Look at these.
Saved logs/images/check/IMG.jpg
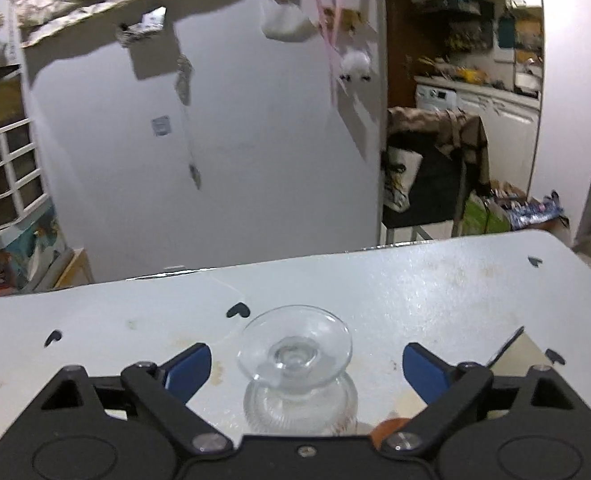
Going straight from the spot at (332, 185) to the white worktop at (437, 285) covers 711 mm.
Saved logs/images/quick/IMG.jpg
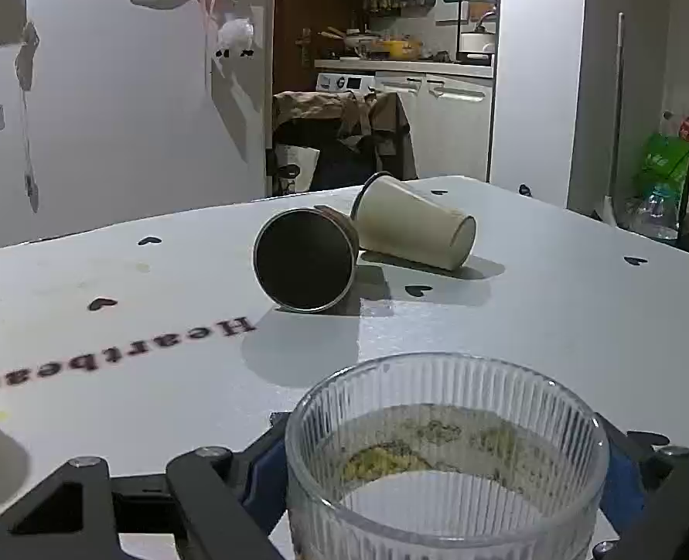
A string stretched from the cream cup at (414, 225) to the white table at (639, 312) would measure 218 mm.
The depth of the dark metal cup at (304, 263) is 456 mm.
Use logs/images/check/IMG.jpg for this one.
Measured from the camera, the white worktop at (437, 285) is 371 mm away.
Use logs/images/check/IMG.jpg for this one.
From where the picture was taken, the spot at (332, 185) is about 1043 mm away.
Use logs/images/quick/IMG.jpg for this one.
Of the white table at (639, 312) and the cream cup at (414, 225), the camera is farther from the cream cup.
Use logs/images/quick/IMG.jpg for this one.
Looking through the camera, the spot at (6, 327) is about 441 mm away.
